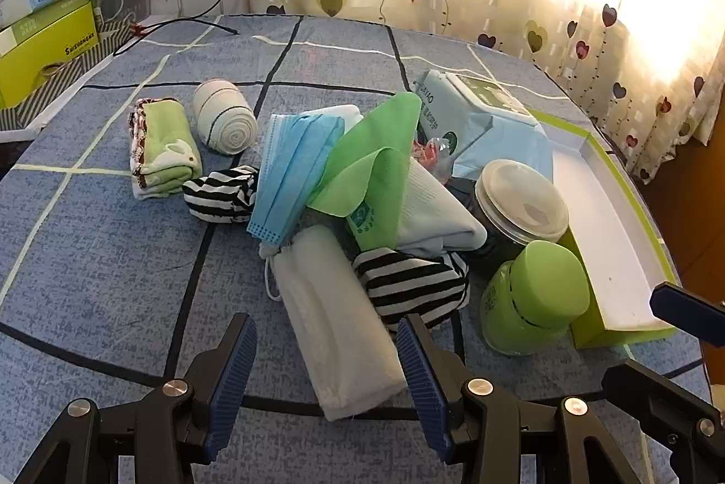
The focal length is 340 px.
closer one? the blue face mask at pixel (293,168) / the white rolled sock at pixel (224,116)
blue face mask

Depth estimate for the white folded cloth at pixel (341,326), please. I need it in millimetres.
164

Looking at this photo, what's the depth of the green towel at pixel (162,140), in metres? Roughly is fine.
0.24

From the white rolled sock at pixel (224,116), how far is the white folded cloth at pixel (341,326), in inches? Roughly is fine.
7

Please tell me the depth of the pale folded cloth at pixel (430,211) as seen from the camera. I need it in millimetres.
187

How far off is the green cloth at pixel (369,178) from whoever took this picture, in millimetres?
174

